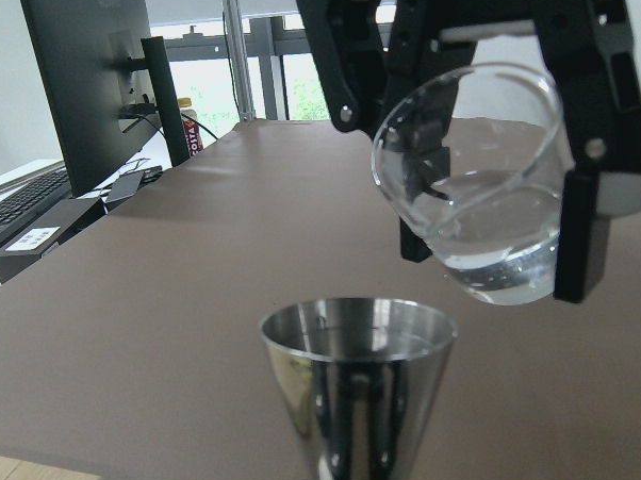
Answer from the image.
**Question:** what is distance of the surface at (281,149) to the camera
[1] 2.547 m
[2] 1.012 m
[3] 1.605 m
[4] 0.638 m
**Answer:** 2

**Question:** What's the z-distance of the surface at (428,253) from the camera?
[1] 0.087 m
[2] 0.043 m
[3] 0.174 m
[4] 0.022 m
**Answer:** 3

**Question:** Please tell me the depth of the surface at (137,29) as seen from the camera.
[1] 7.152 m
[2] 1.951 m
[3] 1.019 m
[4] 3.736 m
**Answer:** 3

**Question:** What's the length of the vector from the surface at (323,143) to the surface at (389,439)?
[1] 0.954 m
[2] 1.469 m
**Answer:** 1

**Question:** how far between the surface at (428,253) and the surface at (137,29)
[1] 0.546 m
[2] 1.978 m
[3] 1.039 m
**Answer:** 3

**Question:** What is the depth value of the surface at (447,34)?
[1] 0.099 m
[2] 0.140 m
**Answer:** 2

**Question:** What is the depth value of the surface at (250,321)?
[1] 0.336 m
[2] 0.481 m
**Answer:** 2

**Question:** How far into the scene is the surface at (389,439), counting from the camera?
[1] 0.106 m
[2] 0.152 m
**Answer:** 1

